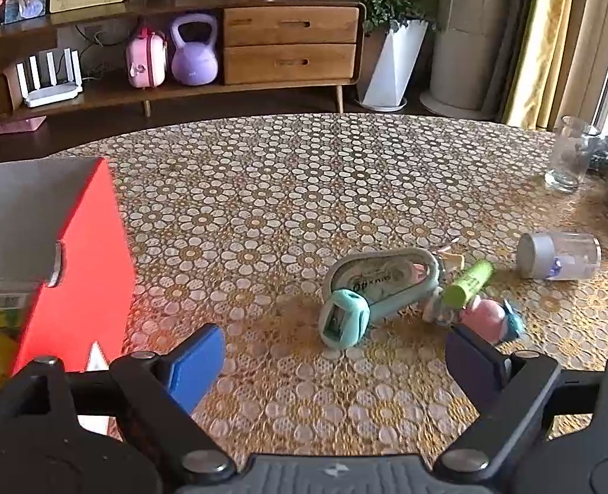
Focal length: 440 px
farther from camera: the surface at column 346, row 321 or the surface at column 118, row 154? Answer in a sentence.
Of the surface at column 346, row 321 and the surface at column 118, row 154, the one sitting further away is the surface at column 118, row 154.
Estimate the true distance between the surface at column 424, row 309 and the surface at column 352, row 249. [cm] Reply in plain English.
Straight-line distance, the surface at column 424, row 309 to the surface at column 352, row 249: 9.3 cm.
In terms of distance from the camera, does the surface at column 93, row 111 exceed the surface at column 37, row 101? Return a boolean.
true
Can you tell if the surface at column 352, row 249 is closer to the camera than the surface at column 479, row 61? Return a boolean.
true
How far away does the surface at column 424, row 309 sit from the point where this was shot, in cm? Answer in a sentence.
From where the picture was taken, the surface at column 424, row 309 is about 29.7 cm away.
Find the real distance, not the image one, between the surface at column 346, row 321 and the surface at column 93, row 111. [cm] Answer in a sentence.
Measured point to point, the surface at column 346, row 321 and the surface at column 93, row 111 are 185.6 cm apart.
